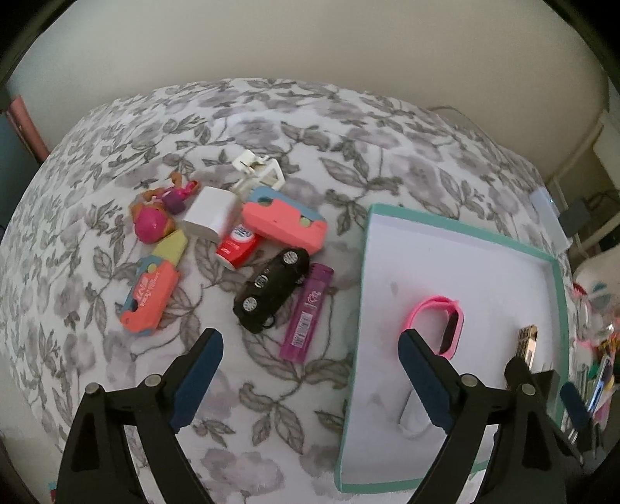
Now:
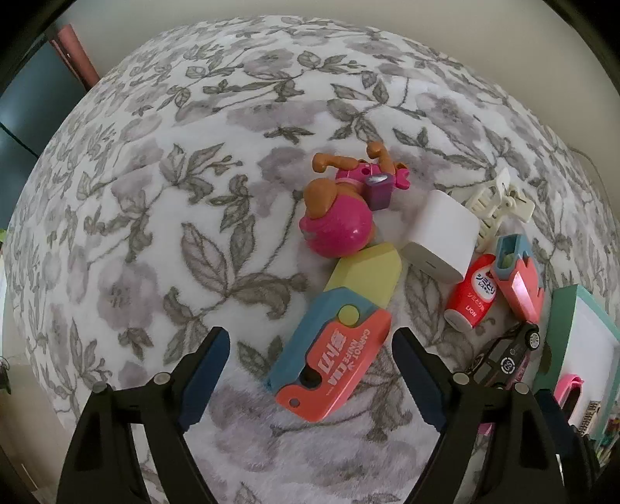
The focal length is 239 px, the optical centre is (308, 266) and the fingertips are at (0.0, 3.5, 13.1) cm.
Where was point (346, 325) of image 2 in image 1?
[149, 273]
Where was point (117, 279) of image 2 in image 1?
[64, 288]
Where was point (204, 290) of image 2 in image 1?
[102, 279]
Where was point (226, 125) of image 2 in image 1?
[115, 187]
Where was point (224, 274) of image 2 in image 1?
[110, 268]
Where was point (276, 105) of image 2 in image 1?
[139, 168]
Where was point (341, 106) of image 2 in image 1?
[171, 157]
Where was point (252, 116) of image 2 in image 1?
[126, 179]
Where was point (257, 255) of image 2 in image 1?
[124, 254]
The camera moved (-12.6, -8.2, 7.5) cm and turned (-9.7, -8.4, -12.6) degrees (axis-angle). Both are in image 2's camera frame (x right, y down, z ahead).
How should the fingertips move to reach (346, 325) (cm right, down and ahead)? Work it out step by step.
Same point in image 1: (149, 273)
Lens distortion: too large to triangulate
Depth ≈ 11.5 cm
Right of the camera = (x − centre x) × depth ÷ focal length = (346 − 308) × 11.5 ÷ 239 = 1.8 cm
Down from the camera = (y − centre y) × depth ÷ focal length = (325 − 266) × 11.5 ÷ 239 = 2.8 cm
Offset = (right, down, depth) − fingertips = (1.8, 2.8, 11.5) − (0.0, 3.5, 13.1) = (1.8, -0.7, -1.6) cm
Between the fingers? yes
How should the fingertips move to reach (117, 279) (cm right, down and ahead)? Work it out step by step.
Same point in image 1: (64, 288)
Lens distortion: too large to triangulate
Depth ≈ 14.2 cm
Right of the camera ≈ -15.0 cm
Down from the camera ≈ 1.0 cm
Offset = (right, down, depth) − fingertips = (-15.0, 1.0, 14.2) − (0.0, 3.5, 13.1) = (-15.0, -2.5, 1.1) cm
Between the fingers? no
